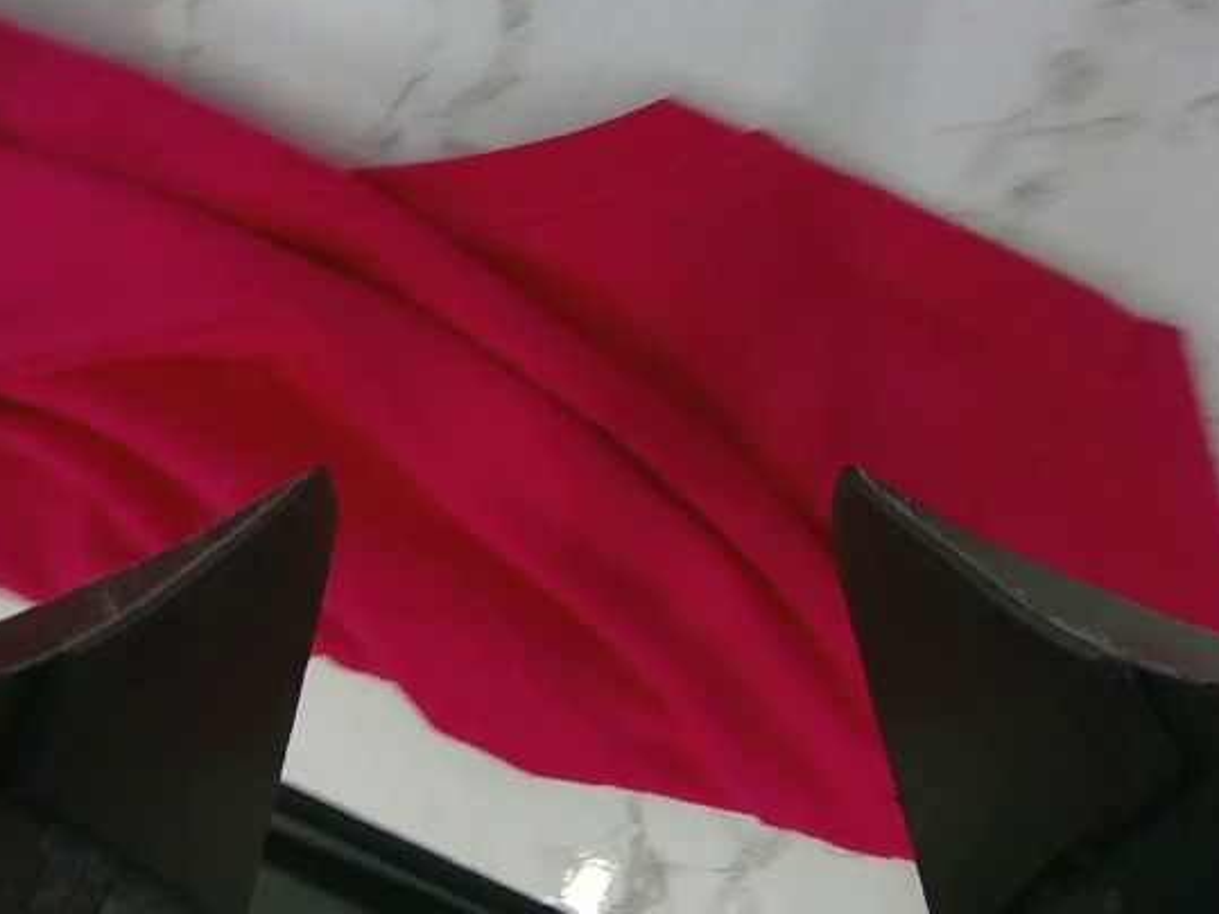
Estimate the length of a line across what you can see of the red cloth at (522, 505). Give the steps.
Physical size: about 17.7 cm
Edge pixels: (466, 738), (615, 120)
Size in the image = sqrt((615 - 466)^2 + (738 - 120)^2) = 636 px
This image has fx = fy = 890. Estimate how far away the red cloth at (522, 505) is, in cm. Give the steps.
Depth = focal length * physical size / size in the image = 890 * 17.7 / 636 = 24.8 cm
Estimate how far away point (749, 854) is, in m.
0.26
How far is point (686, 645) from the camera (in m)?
0.24
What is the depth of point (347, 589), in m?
0.24
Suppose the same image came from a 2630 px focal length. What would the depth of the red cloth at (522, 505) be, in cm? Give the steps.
Depth = focal length * physical size / size in the image = 2630 * 17.7 / 636 = 73.2 cm
